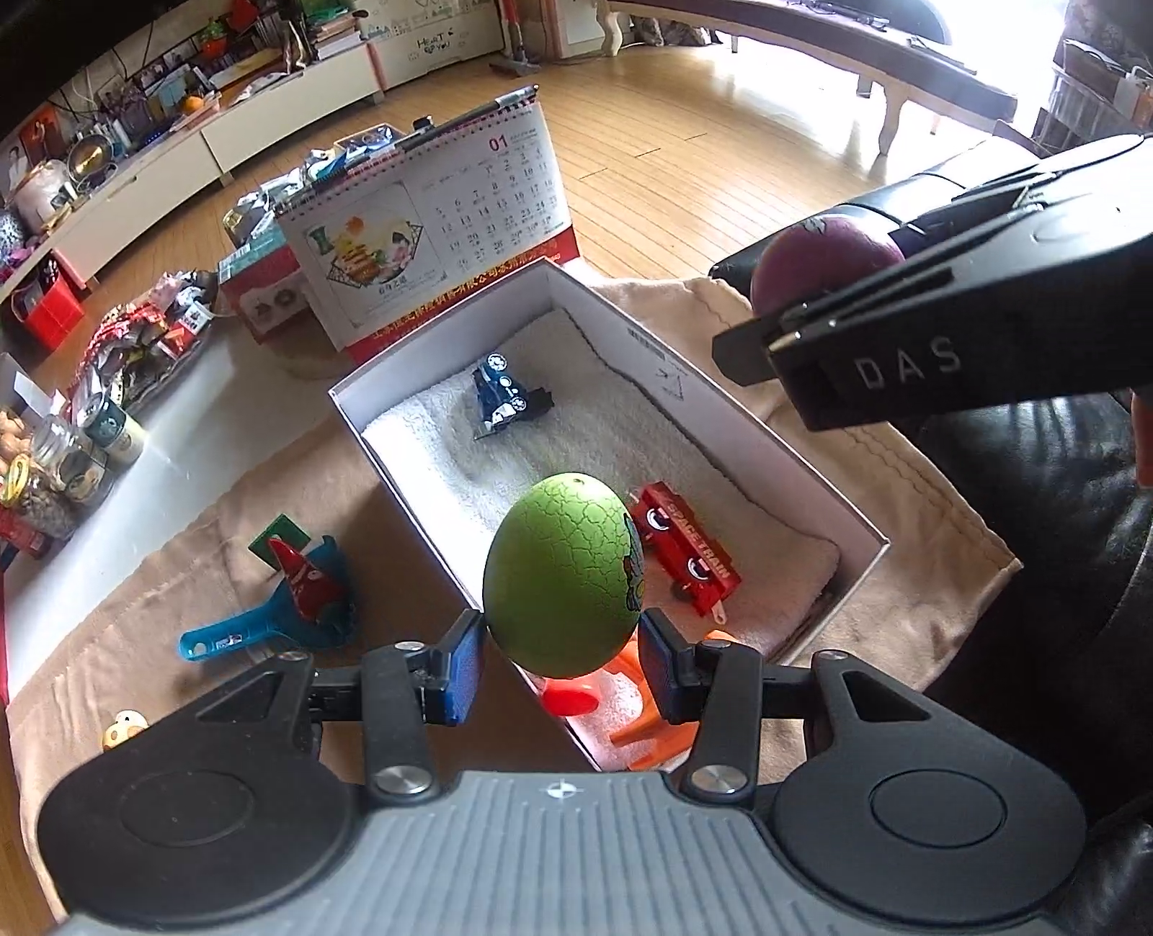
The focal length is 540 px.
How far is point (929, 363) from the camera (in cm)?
6.6
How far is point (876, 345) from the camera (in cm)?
7.2
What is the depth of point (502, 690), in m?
0.355
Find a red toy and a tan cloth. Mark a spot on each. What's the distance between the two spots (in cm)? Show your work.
Red toy: at (702, 570), depth ≈ 31.0 cm
Tan cloth: at (919, 605), depth ≈ 33.7 cm
Difference across the image ≈ 19.1 cm
Depth difference = 33.7 - 31.0 = 2.7 cm
Distance = √(difference across the image² + depth difference²) = √(19.1² + 2.7²) = 19.3 cm
